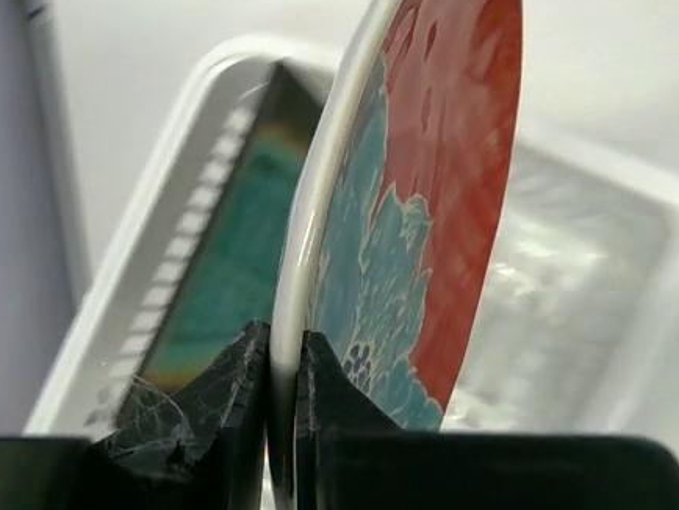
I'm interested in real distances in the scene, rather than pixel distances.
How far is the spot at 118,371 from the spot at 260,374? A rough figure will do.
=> roughly 0.36m
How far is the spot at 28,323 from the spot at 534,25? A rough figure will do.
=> roughly 0.50m
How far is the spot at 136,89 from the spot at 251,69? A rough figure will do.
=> roughly 0.22m
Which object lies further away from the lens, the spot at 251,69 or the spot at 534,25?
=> The more distant is the spot at 534,25.
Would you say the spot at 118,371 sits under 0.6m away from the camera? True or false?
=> true
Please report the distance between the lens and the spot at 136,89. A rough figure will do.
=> Around 0.57m.
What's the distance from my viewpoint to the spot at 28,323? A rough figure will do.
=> The camera is 0.54m from the spot at 28,323.
